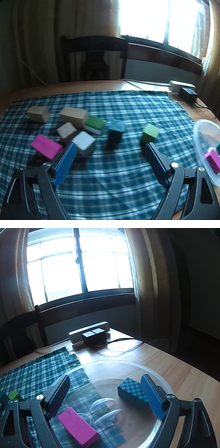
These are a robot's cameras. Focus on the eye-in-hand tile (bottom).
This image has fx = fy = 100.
In camera coordinates, the cloth near (37, 373) has a depth of 25.4 cm.
Between the teal checkered block near (130, 391) and the wooden table near (189, 372), the more distant from the lens is the wooden table.
The pink brick near (78, 426) has a depth from the camera of 9.5 cm.
Relative to pixel (168, 377), pixel (160, 368) is further back by 3.3 cm.
